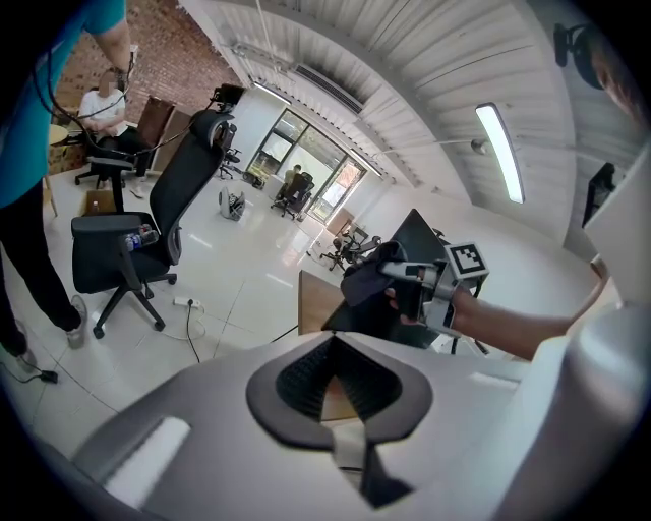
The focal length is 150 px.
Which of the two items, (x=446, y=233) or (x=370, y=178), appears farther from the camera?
(x=370, y=178)

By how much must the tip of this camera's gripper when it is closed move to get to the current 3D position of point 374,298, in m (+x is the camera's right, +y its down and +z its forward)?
(0.104, 0.043, 0.239)

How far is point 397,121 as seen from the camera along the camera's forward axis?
1.989m

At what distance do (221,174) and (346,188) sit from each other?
388.7 centimetres

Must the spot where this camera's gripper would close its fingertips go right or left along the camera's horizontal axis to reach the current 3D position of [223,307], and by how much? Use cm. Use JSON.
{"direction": "left", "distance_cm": 77.1}

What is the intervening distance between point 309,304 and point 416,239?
41.1 cm

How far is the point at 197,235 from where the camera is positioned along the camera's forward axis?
1.320 meters

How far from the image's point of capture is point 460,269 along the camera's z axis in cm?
20.2

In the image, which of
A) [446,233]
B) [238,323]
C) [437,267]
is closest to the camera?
[437,267]

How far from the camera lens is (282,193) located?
11.341ft

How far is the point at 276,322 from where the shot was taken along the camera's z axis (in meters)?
1.180

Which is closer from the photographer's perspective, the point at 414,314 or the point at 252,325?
the point at 414,314

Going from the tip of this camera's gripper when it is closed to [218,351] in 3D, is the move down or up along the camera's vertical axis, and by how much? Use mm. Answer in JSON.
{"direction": "down", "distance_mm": 510}

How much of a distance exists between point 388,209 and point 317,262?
2.854 meters

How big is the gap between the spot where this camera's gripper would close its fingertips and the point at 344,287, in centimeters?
17.4

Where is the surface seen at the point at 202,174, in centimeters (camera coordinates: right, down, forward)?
(-48.2, -32.4, 45.6)

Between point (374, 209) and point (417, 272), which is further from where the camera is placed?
point (374, 209)

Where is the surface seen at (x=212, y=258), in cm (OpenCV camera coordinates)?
(-108.0, 1.0, 124.4)

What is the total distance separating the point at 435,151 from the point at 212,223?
3.589m

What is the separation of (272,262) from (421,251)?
1757mm

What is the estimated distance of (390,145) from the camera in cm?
290.2

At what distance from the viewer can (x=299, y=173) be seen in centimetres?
309.7

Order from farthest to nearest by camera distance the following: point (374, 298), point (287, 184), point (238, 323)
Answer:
1. point (287, 184)
2. point (238, 323)
3. point (374, 298)

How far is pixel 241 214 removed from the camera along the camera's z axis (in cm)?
195.0

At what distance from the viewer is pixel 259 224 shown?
241.4 centimetres

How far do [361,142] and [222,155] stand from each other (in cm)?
464.1

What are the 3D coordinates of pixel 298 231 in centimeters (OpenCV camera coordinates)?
(-62.8, -57.6, 327.5)
